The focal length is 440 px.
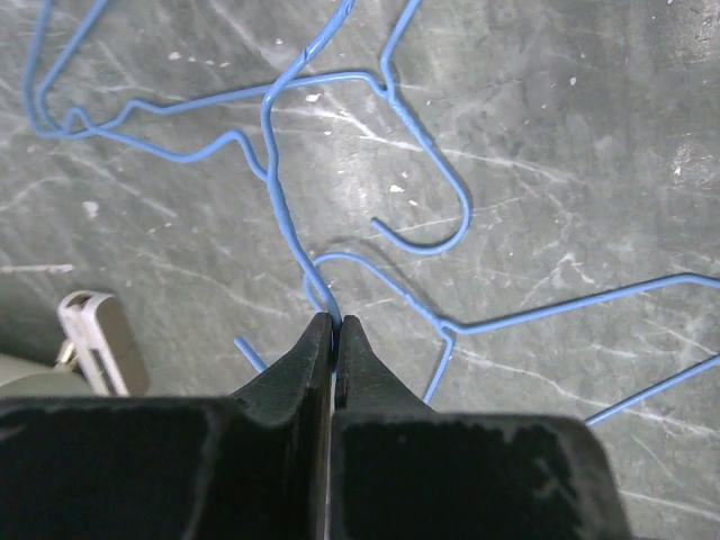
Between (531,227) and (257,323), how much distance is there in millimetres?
204

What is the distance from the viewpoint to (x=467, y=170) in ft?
0.784

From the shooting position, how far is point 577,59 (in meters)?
0.201

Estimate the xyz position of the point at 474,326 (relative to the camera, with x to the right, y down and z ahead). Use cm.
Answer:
(7.5, 3.5, 28.7)

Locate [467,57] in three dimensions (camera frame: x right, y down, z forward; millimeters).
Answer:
(53, -104, 212)

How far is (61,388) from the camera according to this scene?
0.351 metres

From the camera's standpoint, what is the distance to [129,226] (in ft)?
1.034

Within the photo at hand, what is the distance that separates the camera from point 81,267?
13.70 inches

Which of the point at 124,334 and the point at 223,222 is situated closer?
the point at 223,222

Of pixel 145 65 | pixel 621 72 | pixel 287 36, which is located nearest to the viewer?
pixel 621 72

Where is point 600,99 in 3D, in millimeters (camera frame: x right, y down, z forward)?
(115, -82, 207)

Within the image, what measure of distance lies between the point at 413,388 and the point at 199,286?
17.6cm

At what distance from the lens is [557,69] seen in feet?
0.674

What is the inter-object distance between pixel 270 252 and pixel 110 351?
6.64 inches

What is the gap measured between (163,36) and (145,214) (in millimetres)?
118

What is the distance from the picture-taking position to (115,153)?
287mm

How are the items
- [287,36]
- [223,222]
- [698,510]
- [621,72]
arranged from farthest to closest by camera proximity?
[698,510] > [223,222] > [287,36] > [621,72]

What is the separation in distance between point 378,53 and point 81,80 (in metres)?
0.185

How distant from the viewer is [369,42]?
8.61 inches

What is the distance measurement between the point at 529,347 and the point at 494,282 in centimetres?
5.3

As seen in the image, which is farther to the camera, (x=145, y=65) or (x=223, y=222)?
(x=223, y=222)

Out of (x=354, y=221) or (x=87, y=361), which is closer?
(x=354, y=221)

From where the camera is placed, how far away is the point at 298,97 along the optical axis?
0.241 m
